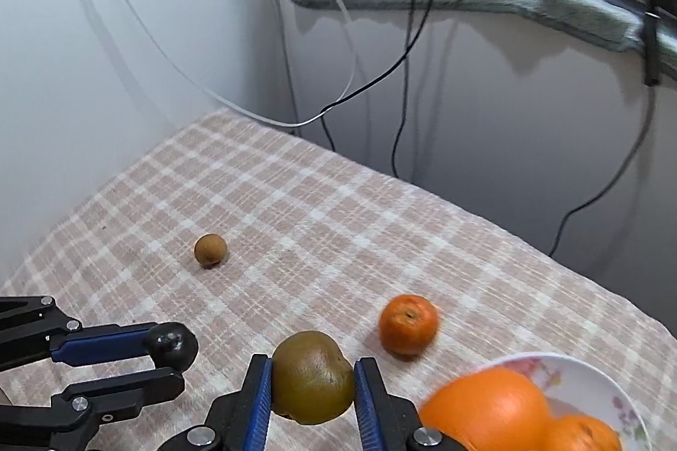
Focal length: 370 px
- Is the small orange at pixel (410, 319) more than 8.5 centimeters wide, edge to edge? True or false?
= false
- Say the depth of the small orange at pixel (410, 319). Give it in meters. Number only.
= 0.213
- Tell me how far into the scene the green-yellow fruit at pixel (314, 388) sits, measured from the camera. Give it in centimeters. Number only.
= 11.0
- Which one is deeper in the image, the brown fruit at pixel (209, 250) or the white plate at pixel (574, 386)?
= brown fruit
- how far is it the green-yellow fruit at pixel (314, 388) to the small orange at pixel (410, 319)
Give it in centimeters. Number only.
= 12.0
